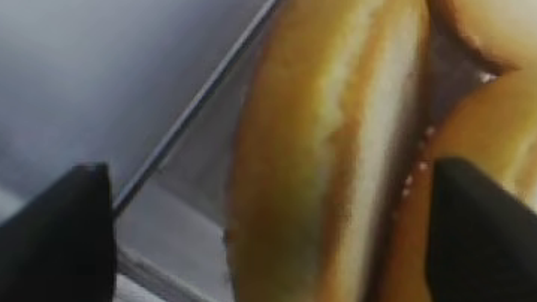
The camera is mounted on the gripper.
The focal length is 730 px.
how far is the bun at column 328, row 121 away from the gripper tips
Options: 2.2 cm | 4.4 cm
2.2 cm
